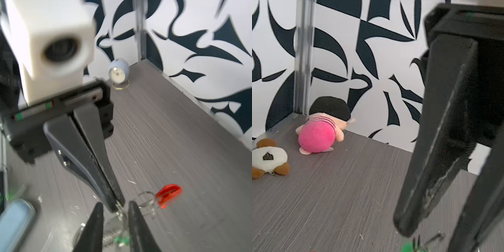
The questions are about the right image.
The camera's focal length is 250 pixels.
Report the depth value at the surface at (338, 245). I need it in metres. About 0.450 m from the camera.
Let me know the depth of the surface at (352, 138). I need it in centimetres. Maybe 75.3 cm.
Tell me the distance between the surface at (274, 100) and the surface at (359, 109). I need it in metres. Straight line: 0.245 m.
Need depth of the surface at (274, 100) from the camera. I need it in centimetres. 73.4 cm from the camera.
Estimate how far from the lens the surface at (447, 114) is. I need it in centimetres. Roughly 9.2 cm from the viewpoint.
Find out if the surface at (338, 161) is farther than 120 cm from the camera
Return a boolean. false
